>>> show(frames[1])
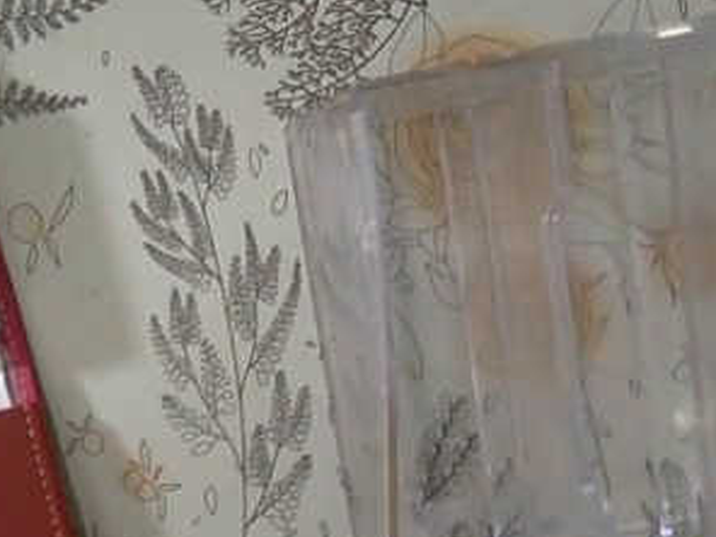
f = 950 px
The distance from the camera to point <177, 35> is 21 cm.
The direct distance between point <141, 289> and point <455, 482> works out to 8 cm.
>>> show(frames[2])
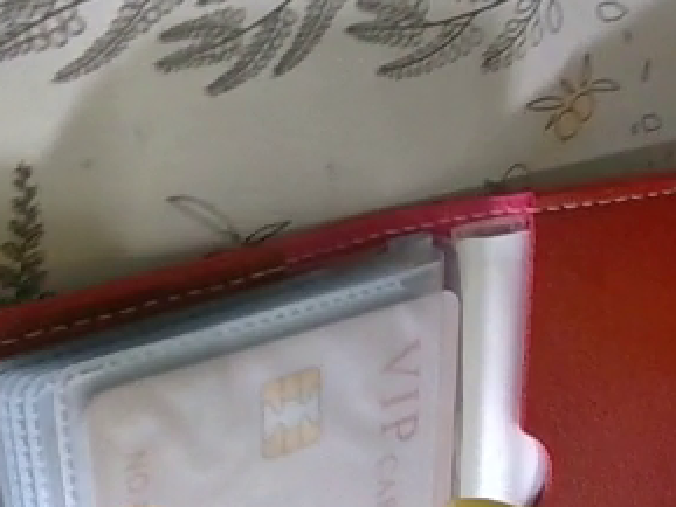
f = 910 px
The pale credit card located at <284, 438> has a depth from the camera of 12 cm.
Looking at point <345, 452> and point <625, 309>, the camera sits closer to point <345, 452>.
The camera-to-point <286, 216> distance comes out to 12 cm.
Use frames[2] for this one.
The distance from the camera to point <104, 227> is 11 cm.
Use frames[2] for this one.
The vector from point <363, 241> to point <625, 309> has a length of 5 cm.
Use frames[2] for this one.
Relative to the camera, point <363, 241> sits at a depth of 13 cm.
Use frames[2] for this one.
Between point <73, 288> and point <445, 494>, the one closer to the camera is point <73, 288>.
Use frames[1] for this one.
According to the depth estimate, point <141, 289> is 22 cm from the camera.
